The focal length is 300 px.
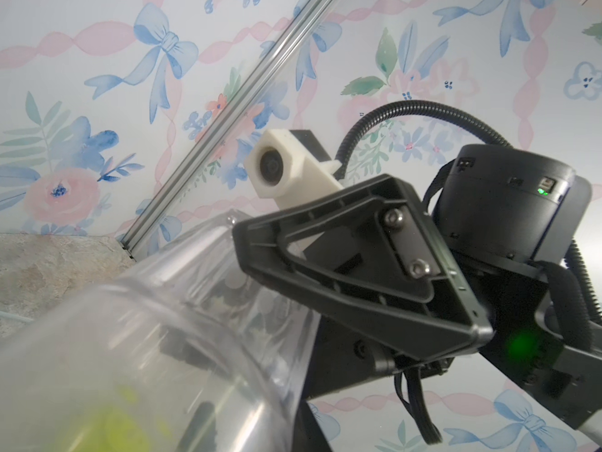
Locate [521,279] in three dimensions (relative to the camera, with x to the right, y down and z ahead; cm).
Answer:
(12.6, 3.0, 20.1)

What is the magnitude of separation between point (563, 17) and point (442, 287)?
77.8cm

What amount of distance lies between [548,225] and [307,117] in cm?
58.8

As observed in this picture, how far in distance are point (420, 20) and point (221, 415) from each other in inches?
31.50

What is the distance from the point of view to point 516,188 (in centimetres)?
18.3

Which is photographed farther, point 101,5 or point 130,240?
point 130,240

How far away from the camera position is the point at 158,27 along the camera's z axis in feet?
1.471

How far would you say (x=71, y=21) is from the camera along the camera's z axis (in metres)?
0.345

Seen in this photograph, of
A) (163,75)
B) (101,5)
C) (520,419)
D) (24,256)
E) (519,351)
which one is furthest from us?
(520,419)

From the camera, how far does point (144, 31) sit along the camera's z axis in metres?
0.432

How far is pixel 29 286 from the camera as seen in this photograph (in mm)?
389

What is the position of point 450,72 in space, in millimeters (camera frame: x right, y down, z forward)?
(288, -282, 681)

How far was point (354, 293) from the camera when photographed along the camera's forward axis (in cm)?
10.2

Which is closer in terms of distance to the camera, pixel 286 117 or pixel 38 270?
pixel 38 270

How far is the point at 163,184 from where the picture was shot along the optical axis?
2.342 feet

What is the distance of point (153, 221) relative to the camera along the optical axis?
0.729 meters

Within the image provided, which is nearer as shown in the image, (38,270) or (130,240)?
(38,270)

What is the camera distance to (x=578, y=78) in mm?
649

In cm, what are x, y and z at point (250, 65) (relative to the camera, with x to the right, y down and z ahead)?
(-11.8, -33.2, 68.7)

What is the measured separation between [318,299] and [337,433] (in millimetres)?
698

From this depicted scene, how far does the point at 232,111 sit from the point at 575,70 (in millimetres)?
646

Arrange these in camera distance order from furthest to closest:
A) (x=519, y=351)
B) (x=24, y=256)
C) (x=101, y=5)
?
1. (x=24, y=256)
2. (x=101, y=5)
3. (x=519, y=351)

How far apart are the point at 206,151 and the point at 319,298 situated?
2.271 ft
